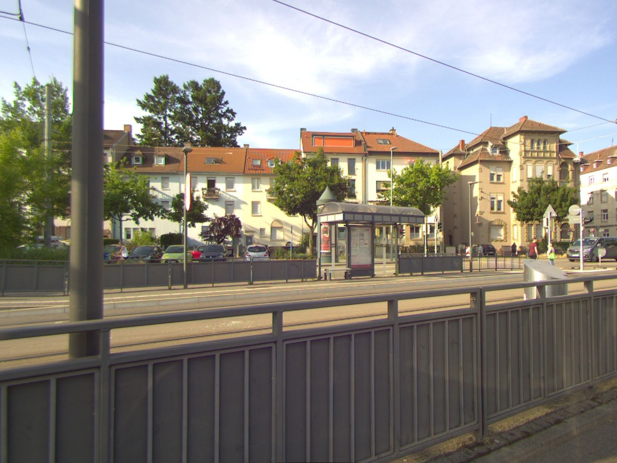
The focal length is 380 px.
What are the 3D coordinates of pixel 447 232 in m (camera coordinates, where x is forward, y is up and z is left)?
(57.56, -0.16, -21.38)

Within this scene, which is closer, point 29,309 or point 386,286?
point 29,309

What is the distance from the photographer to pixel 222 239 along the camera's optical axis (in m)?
47.8

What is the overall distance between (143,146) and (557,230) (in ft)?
189

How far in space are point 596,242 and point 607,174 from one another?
156ft

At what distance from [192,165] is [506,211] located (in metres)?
42.1

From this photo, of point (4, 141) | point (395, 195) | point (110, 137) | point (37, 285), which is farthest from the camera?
point (110, 137)

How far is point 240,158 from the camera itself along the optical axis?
50131 millimetres

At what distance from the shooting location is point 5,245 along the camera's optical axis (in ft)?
63.1

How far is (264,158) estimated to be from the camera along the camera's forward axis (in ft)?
166

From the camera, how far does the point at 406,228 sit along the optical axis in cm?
4779

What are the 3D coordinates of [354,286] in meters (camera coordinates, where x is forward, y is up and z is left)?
(12.84, -1.78, -1.59)

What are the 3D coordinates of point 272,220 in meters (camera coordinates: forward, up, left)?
(48.58, 1.39, 4.59)

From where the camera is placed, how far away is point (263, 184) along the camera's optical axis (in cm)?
4859

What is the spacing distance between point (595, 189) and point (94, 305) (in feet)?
270

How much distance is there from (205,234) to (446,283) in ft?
127

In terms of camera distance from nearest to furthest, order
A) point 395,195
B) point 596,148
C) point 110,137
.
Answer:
point 395,195
point 110,137
point 596,148

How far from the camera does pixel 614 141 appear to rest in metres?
69.3

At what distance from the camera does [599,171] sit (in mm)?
67239

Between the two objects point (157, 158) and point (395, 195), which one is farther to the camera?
point (157, 158)

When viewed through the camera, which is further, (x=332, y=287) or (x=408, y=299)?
(x=332, y=287)

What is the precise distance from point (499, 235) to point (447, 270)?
1505 inches

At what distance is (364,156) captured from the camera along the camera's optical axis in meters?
49.6
